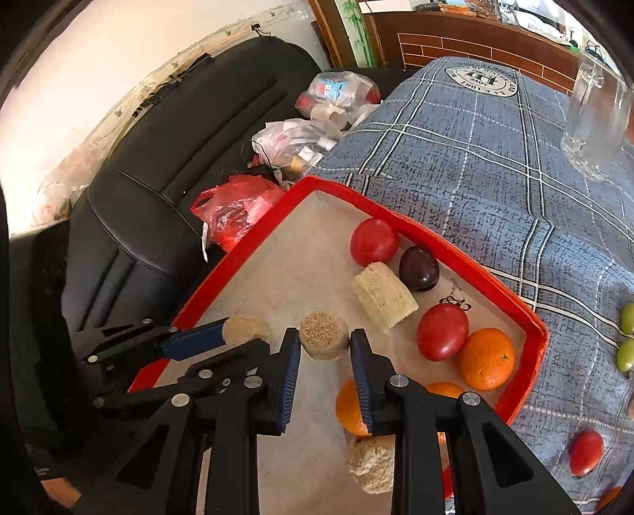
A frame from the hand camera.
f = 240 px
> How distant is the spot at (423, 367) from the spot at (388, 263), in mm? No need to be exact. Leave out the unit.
70
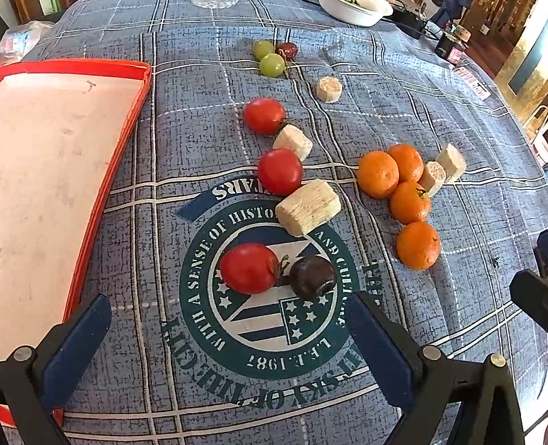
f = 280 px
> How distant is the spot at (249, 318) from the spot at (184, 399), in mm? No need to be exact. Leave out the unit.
64
